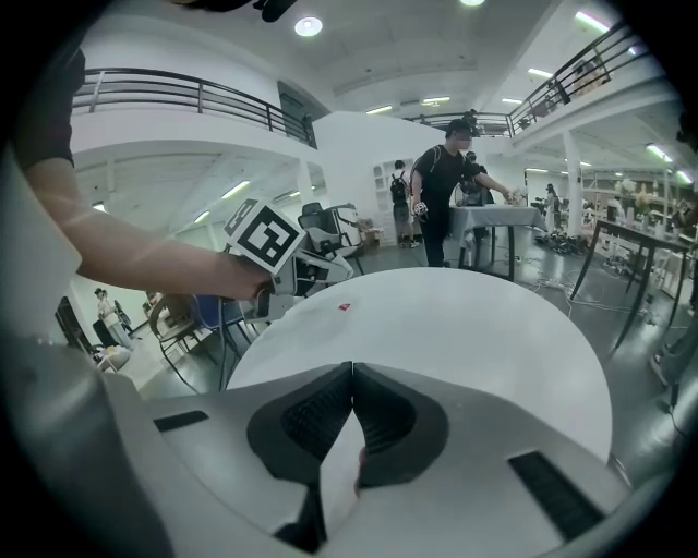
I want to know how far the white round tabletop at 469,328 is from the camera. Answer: 0.219 meters
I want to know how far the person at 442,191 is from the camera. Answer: 1.437 meters
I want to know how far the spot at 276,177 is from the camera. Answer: 4.325 meters
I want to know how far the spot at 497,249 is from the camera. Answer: 2.330 meters
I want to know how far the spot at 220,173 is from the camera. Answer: 2.829 meters
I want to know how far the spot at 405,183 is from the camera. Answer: 2.862 meters
